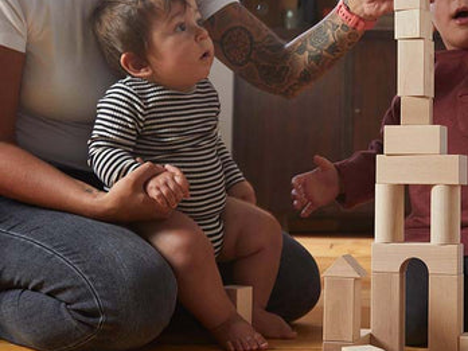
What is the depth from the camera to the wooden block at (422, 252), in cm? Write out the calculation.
Opposite edges: (371, 256), (463, 259)
Actual size across the view ≈ 11.7 cm
Apparent size = sqrt((463 - 371)^2 + (259 - 256)^2) = 92 px
Focal length ≈ 940 px
Depth = focal length * actual size / apparent size = 940 * 11.7 / 92 = 119.5 cm
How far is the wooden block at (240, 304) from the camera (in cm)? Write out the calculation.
Opposite edges: (248, 286), (248, 323)
Actual size across the view ≈ 5.6 cm
Apparent size = 323 - 286 = 37 px
Depth = focal length * actual size / apparent size = 940 * 5.6 / 37 = 142.3 cm
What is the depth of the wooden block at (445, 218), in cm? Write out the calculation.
Opposite edges: (445, 185), (445, 244)
Actual size across the view ≈ 7.5 cm
Apparent size = 244 - 185 = 59 px
Depth = focal length * actual size / apparent size = 940 * 7.5 / 59 = 119.5 cm
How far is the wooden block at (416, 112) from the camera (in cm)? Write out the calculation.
Opposite edges: (400, 110), (432, 110)
Actual size across the view ≈ 4.1 cm
Apparent size = 432 - 400 = 32 px
Depth = focal length * actual size / apparent size = 940 * 4.1 / 32 = 120.4 cm
